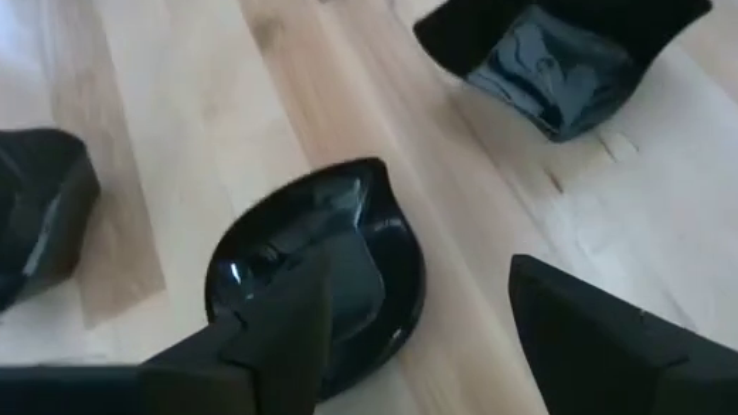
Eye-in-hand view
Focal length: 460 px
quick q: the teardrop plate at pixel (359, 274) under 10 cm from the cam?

Nope

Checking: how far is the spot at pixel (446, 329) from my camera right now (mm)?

182

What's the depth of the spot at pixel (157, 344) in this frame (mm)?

209

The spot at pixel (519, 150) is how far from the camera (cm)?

19.9

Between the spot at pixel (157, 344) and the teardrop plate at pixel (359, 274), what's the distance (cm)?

10.5

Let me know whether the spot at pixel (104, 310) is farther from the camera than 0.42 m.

Nope

